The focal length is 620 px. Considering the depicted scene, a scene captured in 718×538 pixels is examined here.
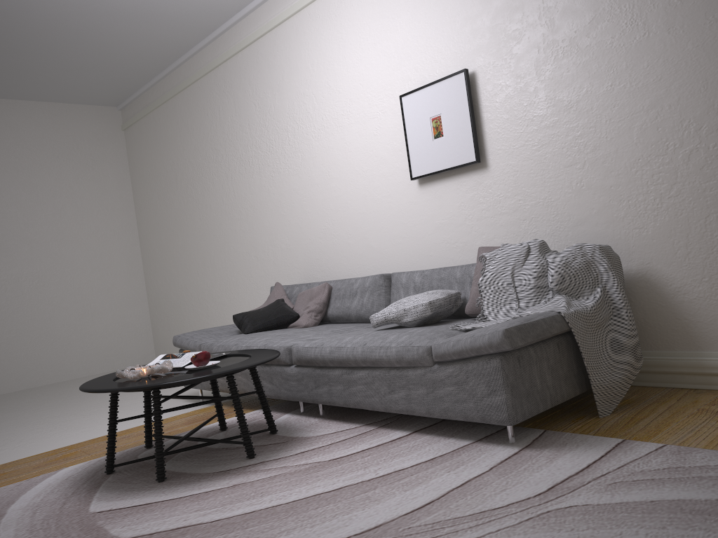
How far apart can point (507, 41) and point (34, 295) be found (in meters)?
5.90

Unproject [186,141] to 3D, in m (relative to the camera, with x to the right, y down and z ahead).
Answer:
(-2.09, -1.36, 6.58)

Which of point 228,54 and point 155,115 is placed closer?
point 228,54

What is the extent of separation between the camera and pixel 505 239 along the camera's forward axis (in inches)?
148

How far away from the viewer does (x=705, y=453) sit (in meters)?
2.14

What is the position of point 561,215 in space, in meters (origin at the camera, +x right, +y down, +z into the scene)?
(0.99, -0.30, 3.46)

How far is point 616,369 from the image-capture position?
2829mm

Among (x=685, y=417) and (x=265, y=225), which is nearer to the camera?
(x=685, y=417)

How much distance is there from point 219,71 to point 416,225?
2.93 metres

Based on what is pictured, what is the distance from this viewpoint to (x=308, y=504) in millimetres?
2174

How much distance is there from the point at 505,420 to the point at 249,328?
232 cm

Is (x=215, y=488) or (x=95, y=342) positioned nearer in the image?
(x=215, y=488)

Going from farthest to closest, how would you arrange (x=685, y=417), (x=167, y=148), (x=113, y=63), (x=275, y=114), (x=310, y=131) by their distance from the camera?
1. (x=167, y=148)
2. (x=113, y=63)
3. (x=275, y=114)
4. (x=310, y=131)
5. (x=685, y=417)

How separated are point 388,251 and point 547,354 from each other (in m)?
2.04

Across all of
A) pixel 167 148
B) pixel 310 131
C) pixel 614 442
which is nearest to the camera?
pixel 614 442

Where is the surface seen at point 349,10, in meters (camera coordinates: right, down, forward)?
(-0.25, -1.90, 4.54)

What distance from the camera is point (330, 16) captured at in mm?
4702

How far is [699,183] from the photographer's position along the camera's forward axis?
2926 mm

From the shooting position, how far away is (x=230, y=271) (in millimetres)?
6204

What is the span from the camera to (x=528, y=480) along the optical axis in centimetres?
211

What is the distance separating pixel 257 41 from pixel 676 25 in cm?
363

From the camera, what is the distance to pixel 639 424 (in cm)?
260

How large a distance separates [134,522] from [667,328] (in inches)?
100
